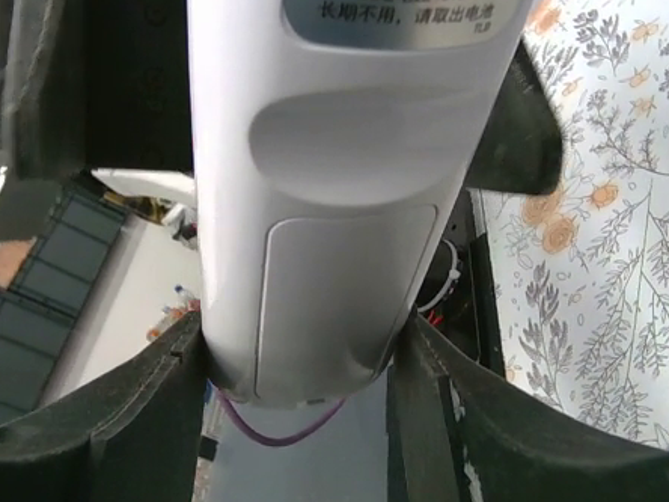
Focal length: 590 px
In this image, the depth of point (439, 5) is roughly 6.2 centimetres.
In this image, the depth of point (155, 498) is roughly 8.8 centimetres.
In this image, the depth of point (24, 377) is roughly 234.9 centimetres.
